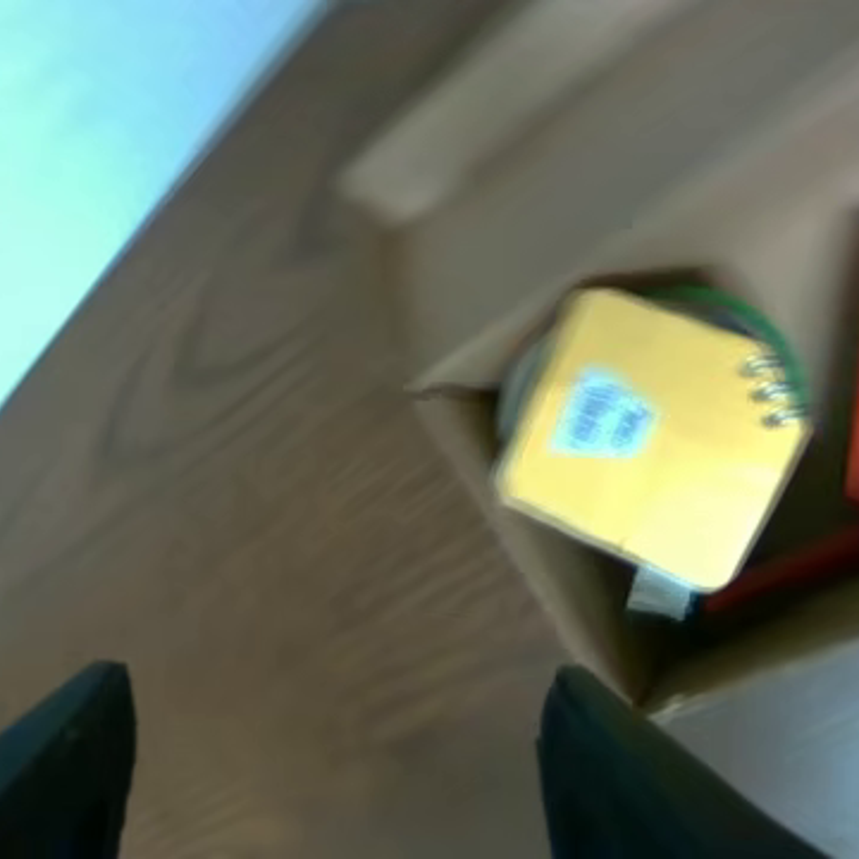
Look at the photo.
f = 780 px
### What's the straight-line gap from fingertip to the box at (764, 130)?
Around 23.3 centimeters

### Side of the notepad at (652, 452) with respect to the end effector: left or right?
Right

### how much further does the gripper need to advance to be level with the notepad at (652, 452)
Around 15.4 centimeters

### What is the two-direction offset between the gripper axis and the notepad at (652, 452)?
10.5 centimeters to the right / 4.6 centimeters down

